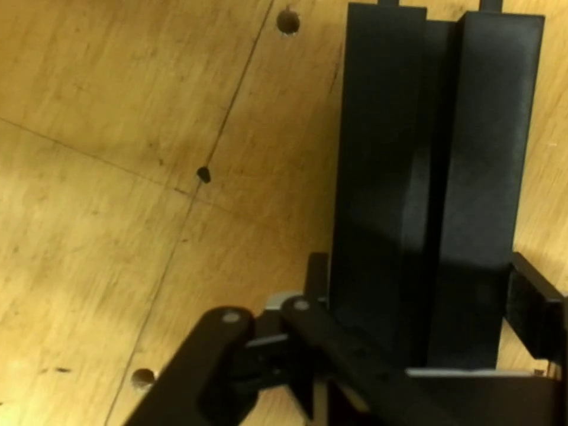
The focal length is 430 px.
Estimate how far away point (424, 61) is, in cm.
15.1
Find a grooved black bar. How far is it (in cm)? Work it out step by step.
Position in the image: (500, 46)
Edge pixels: (447, 187), (518, 194)
Size in pixels = √((518 - 447)² + (194 - 187)²) = 71 px
Physical size ≈ 2.5 cm
Distance = focal length × physical size / size in pixels = 430 × 2.5 / 71 = 15.1 cm
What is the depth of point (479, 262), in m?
0.152
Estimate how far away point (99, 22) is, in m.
0.173
